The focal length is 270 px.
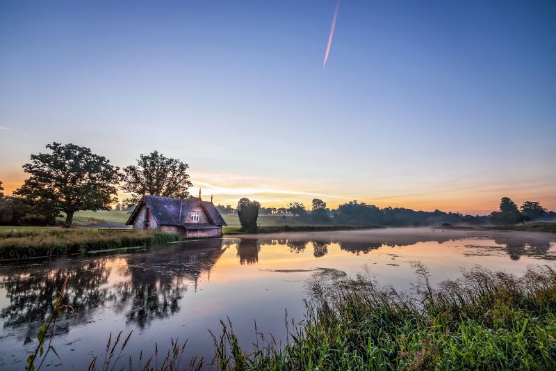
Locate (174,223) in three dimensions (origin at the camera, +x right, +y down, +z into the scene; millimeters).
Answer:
(-15120, 5498, 39125)

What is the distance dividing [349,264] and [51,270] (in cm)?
1832

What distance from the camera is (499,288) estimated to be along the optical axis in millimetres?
9047

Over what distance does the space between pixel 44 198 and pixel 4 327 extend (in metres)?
38.4

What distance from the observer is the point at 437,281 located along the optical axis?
13.5m

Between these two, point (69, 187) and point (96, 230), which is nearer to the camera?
point (96, 230)

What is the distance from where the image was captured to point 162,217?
38125 mm

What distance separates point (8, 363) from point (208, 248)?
902 inches

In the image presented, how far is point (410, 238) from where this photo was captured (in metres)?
47.8

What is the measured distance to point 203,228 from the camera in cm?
4122

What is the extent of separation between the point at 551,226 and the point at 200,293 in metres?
77.7

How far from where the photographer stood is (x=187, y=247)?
28719 millimetres

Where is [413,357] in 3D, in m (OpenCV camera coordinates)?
(2.37, 3.01, 4.68)

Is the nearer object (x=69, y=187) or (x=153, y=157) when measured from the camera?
(x=69, y=187)

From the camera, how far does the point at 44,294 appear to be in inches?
429

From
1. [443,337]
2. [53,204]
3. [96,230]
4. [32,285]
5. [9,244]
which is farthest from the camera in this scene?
[53,204]

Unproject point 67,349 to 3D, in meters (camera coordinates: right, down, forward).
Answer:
(-5.36, 4.18, 6.81)

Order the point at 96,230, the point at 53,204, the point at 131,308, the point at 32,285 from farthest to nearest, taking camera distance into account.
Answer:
the point at 53,204 > the point at 96,230 > the point at 32,285 > the point at 131,308

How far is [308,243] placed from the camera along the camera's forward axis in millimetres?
35531

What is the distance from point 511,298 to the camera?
7758 millimetres

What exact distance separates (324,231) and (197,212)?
37852 millimetres

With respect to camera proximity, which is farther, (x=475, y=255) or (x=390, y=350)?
(x=475, y=255)

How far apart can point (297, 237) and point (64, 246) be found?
1359 inches
